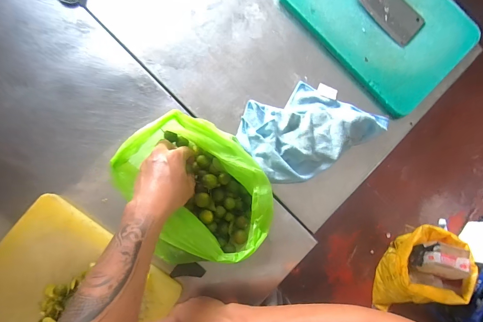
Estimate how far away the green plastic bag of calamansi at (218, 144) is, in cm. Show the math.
Edge pixels: (157, 118), (242, 261)
Physical span ~ 28.4 cm
Span in pixels = sqrt((242 - 157)**2 + (261 - 118)**2) = 166 px
Focal length ~ 270 px
Depth = focal length * physical span / span in pixels = 270 * 28.4 / 166 = 46.2 cm
